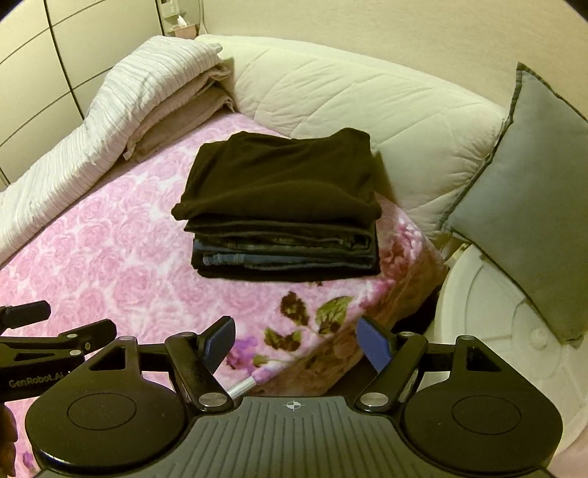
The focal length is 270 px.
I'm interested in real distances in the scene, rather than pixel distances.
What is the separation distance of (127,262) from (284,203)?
407 mm

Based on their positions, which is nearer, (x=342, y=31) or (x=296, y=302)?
(x=296, y=302)

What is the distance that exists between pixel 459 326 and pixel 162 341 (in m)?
0.515

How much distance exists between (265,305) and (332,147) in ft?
1.002

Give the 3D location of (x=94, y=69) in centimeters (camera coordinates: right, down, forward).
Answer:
(-144.8, -139.8, 122.7)

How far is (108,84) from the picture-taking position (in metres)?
0.806

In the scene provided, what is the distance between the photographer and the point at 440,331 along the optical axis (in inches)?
15.04

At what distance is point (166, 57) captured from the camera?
2.247 feet

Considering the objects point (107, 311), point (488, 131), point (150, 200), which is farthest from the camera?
point (150, 200)

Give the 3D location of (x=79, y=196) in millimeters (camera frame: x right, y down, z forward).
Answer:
(-749, -217, 727)

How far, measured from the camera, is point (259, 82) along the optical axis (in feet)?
2.436

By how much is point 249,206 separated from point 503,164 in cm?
47.2

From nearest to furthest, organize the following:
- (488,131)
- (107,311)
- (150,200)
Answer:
(488,131)
(107,311)
(150,200)

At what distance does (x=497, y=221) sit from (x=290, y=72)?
0.653m

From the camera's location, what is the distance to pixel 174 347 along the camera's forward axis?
0.267ft

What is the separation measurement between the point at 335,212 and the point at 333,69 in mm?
442

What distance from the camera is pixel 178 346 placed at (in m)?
0.083

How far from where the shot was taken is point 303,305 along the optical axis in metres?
0.439

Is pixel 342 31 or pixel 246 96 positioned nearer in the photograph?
pixel 342 31

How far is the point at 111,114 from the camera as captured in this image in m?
0.686

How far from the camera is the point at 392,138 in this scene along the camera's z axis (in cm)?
49.2

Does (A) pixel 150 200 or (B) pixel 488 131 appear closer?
(B) pixel 488 131

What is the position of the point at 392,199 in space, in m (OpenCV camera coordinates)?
(0.227, -0.128, 0.553)
